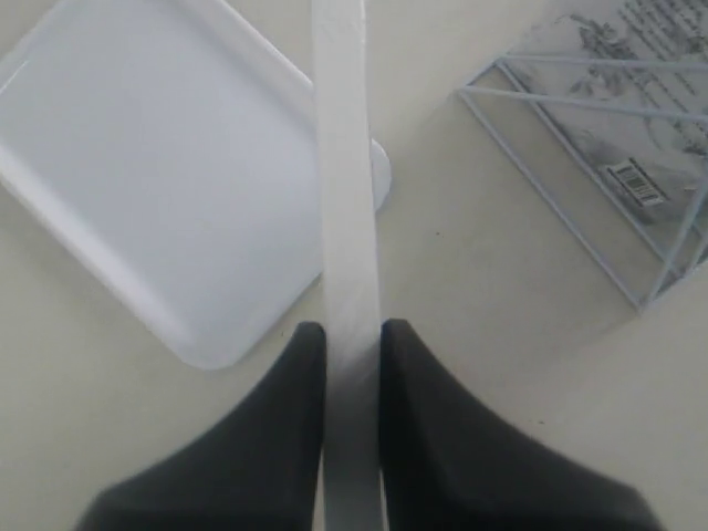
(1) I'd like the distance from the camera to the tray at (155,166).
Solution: about 390 millimetres
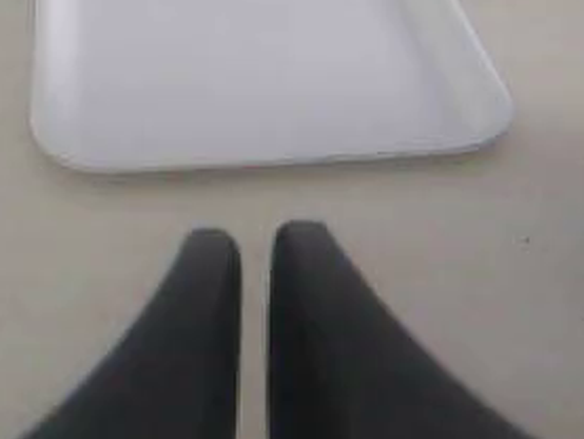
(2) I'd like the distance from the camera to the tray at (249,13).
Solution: about 485 millimetres
